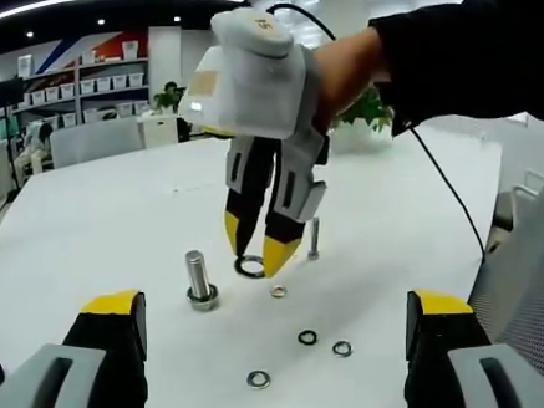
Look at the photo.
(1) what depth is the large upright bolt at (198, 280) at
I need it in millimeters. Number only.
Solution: 256
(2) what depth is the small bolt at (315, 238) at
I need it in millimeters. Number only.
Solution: 348
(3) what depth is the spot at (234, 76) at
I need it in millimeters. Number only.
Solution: 120
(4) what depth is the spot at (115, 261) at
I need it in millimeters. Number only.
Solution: 332
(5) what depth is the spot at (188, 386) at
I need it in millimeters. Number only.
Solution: 178
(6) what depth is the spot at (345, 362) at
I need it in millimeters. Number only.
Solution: 202
